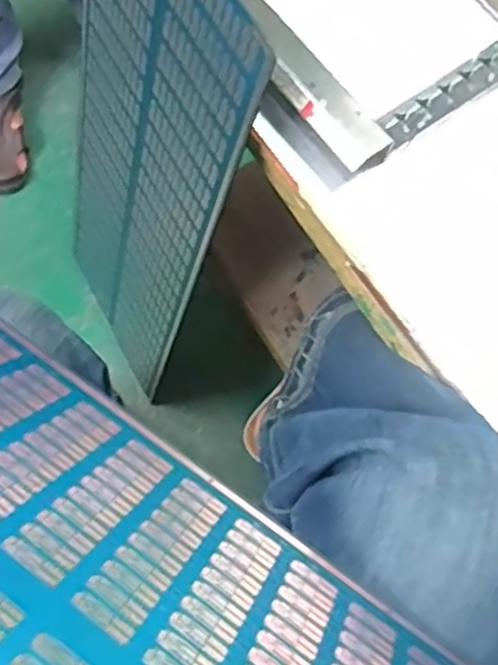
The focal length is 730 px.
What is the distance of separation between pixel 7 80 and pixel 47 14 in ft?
0.49

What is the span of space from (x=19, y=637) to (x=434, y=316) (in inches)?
13.93

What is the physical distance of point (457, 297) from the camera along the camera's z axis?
50.6 centimetres

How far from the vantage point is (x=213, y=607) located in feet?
0.91

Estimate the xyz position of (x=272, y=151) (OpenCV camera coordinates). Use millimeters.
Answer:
(17, -128, 517)

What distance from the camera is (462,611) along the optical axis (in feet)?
1.12

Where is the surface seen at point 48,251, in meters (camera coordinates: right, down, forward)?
(-0.287, -0.115, 1.034)

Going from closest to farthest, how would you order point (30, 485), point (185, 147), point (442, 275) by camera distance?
point (30, 485)
point (442, 275)
point (185, 147)

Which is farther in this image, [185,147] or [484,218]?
[185,147]

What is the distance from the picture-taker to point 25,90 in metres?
1.09

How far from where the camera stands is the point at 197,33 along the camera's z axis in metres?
0.50

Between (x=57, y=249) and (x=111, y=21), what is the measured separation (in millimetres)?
466

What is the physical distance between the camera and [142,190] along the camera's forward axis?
2.276ft

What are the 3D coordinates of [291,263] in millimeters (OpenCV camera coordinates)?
(50, -82, 869)

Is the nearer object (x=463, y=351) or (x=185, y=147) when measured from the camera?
(x=463, y=351)

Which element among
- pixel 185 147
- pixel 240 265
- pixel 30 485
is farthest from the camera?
pixel 240 265

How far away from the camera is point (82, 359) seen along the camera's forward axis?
556 mm

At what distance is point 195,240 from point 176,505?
0.36 m

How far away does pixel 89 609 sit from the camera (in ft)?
0.81

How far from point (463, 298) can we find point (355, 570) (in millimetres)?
223

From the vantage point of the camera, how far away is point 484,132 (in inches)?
21.69

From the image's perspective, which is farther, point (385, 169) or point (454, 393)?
point (385, 169)

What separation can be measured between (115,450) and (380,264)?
0.831 ft
